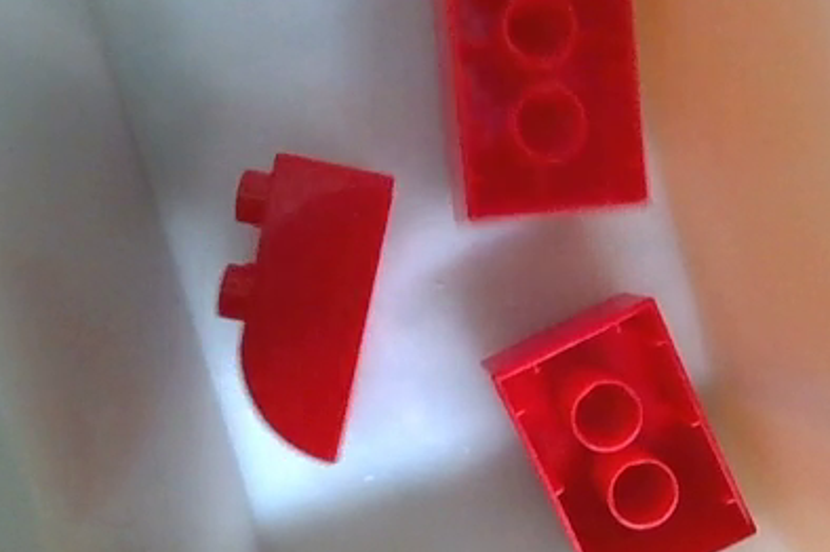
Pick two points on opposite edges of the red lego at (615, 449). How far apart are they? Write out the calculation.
Physical size ≈ 3.0 cm
Edges: (544, 483), (700, 409)
Apparent size = sqrt((700 - 544)^2 + (483 - 409)^2) = 173 px
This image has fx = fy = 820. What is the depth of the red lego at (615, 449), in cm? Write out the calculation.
Distance from the camera = focal length * physical size / apparent size = 820 * 3.0 / 173 = 14.2 cm
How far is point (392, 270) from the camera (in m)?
0.163
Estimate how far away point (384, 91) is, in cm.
15.9
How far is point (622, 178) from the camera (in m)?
0.138
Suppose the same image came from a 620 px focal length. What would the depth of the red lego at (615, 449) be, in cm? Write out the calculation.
Distance from the camera = focal length * physical size / apparent size = 620 * 3.0 / 173 = 10.8 cm
